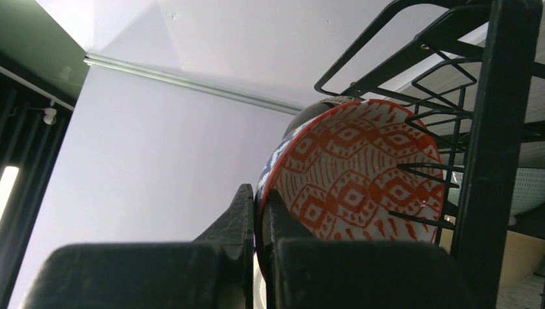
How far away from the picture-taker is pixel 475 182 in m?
0.101

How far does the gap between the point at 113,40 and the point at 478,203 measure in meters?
0.940

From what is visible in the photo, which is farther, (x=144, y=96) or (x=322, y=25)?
(x=144, y=96)

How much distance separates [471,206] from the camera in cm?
9.9

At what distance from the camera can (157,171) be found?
3.031ft

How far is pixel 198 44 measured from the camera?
716 millimetres

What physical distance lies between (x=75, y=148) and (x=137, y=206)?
10.63 inches

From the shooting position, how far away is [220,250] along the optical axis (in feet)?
0.127

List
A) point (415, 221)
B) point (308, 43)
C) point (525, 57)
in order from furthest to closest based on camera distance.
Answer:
point (308, 43) > point (415, 221) > point (525, 57)

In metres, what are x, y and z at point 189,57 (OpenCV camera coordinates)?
(-0.238, -0.276, 0.799)

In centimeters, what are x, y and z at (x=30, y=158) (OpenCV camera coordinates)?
(-180.5, 3.1, 204.9)

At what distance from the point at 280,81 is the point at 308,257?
82.3 centimetres

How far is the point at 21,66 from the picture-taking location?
1603mm

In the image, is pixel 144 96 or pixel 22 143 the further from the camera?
pixel 22 143

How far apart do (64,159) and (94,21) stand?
1.444 feet

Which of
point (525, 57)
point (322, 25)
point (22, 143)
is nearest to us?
point (525, 57)

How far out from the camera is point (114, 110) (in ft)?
3.017

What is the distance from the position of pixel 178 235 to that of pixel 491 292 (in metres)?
0.929

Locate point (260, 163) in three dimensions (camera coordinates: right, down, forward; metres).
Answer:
(-0.044, 0.031, 0.987)

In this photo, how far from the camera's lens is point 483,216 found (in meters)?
0.098

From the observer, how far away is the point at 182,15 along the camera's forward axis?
0.618m

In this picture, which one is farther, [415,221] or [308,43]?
[308,43]

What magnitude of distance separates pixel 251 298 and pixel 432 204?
14.4 cm
